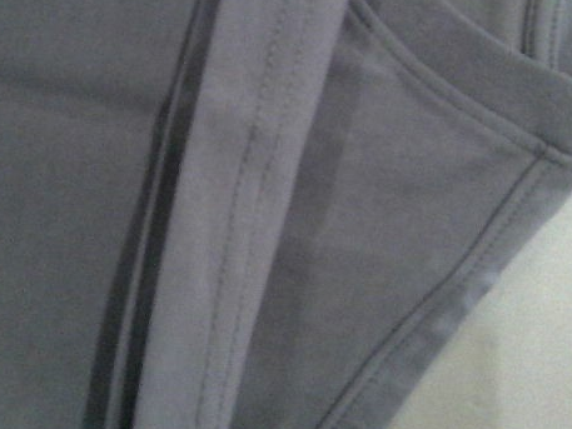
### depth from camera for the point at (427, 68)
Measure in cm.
14.8cm

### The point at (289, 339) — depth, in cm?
14.5cm

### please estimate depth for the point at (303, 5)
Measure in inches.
5.5in

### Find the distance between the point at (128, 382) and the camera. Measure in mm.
138mm

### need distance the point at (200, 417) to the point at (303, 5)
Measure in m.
0.102m

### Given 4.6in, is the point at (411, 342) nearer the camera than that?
no

